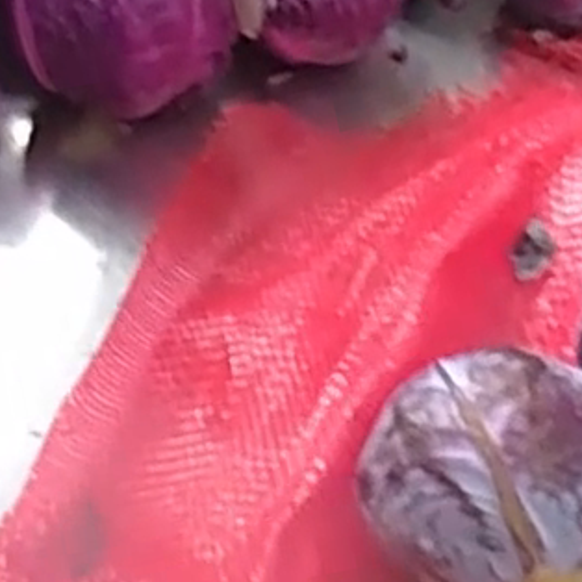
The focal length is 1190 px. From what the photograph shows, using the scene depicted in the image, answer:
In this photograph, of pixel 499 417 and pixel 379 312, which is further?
pixel 379 312

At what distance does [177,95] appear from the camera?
2.241 feet

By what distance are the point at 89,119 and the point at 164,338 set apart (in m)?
0.169

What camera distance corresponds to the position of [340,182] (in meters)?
0.681

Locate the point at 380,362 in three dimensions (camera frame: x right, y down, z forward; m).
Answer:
(0.041, 0.033, 0.554)

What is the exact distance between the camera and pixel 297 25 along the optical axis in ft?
2.275

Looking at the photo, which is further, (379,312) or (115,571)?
(379,312)

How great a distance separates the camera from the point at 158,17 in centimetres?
61.8

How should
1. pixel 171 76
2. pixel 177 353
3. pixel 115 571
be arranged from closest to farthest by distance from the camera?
pixel 115 571
pixel 177 353
pixel 171 76

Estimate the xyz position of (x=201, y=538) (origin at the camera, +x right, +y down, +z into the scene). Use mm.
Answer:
(-39, 107, 509)

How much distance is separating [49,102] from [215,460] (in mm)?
261

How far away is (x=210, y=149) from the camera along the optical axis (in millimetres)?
640

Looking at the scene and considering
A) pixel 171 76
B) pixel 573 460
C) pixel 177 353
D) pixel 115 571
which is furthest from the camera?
pixel 171 76

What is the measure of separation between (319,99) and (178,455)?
29.6 centimetres

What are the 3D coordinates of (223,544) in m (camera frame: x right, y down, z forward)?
(-0.029, 0.108, 0.504)

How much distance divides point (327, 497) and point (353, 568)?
0.109ft

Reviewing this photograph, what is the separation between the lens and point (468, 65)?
765mm

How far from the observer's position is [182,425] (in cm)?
56.9

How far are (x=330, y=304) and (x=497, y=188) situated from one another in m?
0.120

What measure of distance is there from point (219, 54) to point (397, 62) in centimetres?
14.7

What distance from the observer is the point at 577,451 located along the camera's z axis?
1.530 ft

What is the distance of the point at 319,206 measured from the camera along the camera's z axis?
26.53 inches

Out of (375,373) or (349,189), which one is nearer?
(375,373)
